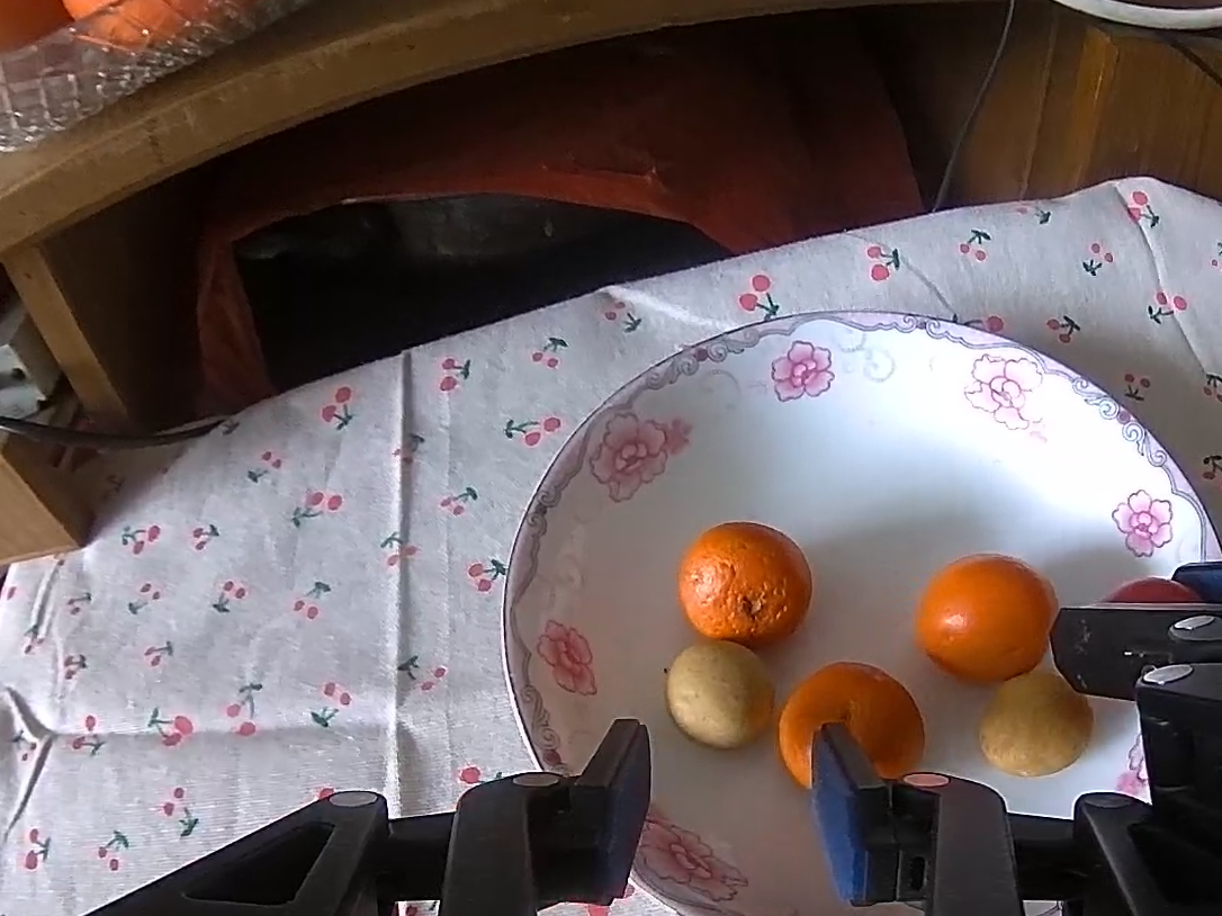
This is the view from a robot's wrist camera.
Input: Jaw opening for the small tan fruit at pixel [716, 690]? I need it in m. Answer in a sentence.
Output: The true width of the small tan fruit at pixel [716, 690] is 0.025 m.
